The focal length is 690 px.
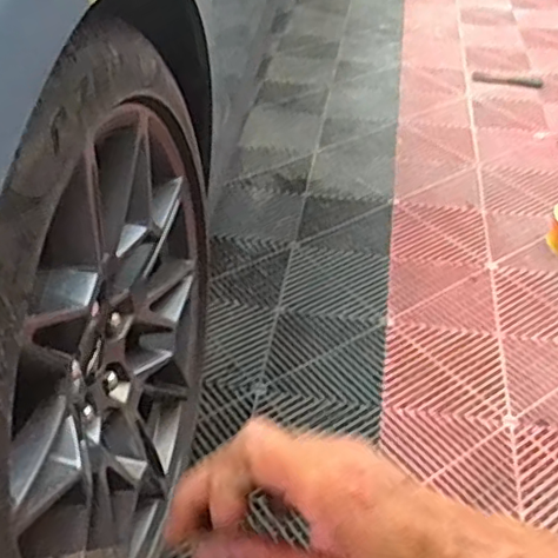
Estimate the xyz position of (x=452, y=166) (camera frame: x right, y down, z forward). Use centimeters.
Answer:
(43.2, -28.0, 172.1)

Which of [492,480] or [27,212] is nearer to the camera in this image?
[27,212]

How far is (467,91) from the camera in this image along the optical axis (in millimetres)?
2095

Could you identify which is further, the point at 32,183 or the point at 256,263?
the point at 256,263

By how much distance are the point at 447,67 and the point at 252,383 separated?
1477mm

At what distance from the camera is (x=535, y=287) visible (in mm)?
1341

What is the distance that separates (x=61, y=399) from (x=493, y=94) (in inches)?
71.67

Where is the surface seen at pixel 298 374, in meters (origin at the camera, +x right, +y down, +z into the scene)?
(0.032, 0.160, 1.151)

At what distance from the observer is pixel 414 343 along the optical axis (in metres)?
1.220

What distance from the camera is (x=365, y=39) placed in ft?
8.021

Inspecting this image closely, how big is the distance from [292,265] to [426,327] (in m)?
0.299

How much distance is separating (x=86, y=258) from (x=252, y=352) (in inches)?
24.50

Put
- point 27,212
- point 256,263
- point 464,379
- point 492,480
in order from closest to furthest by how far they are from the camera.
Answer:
1. point 27,212
2. point 492,480
3. point 464,379
4. point 256,263

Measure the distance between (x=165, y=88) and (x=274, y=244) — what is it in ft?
2.400

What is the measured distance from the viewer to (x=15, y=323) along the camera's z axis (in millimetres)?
446

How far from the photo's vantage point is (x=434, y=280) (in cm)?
136.4

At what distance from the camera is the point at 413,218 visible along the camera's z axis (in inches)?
60.22

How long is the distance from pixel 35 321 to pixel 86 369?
0.227 meters

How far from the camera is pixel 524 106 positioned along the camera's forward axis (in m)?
2.018

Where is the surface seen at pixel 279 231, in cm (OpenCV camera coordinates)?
(0.1, -10.2, 147.5)

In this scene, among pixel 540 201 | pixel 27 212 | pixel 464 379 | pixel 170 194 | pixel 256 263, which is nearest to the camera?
pixel 27 212

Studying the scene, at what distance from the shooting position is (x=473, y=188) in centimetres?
164.5

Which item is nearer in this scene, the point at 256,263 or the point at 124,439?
the point at 124,439
